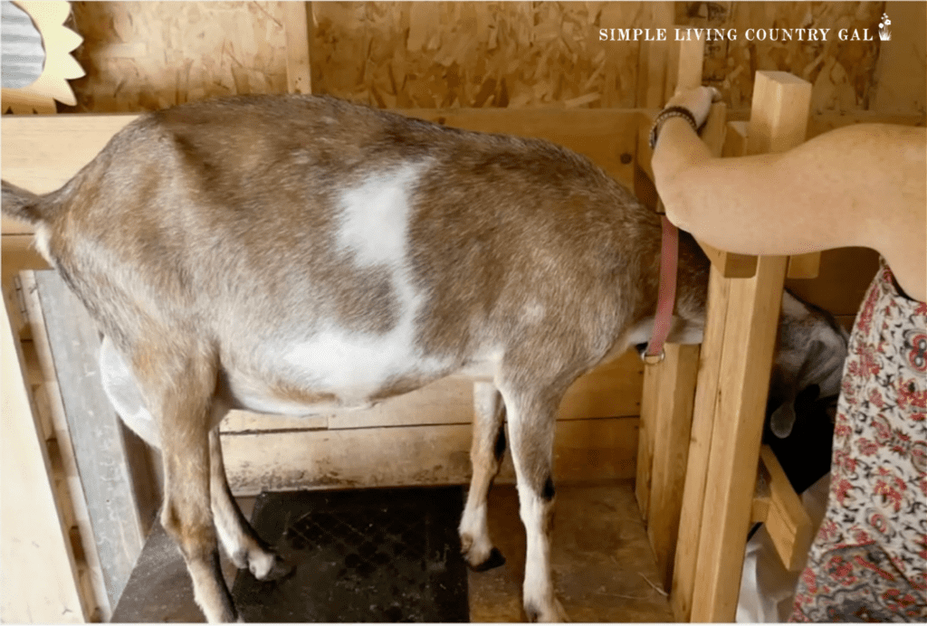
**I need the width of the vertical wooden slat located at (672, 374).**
The width across the vertical wooden slat located at (672, 374) works out to 0.08 m.

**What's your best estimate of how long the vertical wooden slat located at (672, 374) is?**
The span of the vertical wooden slat located at (672, 374) along its longest direction is 0.86 m.

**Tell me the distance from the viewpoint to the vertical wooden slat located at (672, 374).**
The vertical wooden slat located at (672, 374) has a depth from the camera of 1.84 m.

